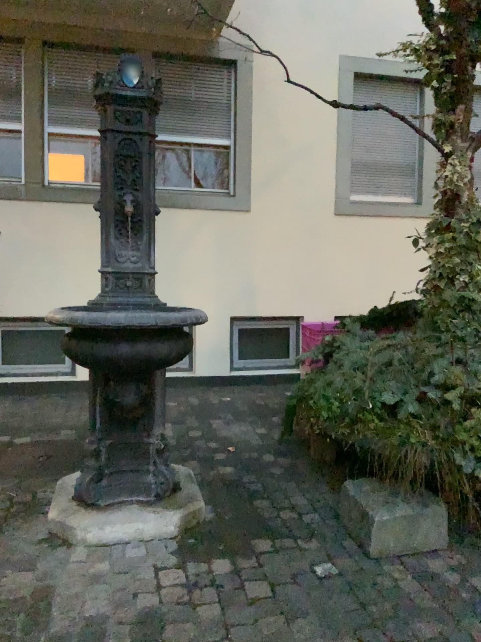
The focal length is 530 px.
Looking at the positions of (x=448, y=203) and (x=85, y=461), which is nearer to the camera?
(x=85, y=461)

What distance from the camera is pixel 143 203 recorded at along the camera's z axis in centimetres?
250

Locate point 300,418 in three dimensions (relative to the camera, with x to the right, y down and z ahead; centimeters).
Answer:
(37, 64, 324)

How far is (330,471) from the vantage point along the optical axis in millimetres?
3115

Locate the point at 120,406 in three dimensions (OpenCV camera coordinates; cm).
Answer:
(-51, 39, 227)

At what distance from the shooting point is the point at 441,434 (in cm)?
236

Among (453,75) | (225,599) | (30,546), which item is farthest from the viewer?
(453,75)

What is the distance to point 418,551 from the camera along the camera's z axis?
2299mm

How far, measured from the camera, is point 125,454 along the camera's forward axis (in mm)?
2559

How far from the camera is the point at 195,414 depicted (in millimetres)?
4180

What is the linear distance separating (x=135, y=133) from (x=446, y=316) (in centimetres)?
189

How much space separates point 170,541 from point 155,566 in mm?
182

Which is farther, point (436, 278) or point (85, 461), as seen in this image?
point (436, 278)

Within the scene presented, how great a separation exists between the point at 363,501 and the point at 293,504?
480 mm

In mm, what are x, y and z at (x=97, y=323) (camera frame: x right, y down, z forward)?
(-535, 36, 2016)

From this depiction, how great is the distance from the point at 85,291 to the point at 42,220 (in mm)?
721

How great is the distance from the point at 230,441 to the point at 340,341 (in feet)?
3.36

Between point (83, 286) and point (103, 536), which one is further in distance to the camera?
point (83, 286)

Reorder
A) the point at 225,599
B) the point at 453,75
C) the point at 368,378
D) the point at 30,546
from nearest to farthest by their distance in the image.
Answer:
the point at 225,599 → the point at 30,546 → the point at 368,378 → the point at 453,75

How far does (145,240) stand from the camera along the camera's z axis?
2.55 metres

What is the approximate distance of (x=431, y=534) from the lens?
2326mm

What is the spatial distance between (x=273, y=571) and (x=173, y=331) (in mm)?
1044

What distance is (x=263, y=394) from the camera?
4895 mm
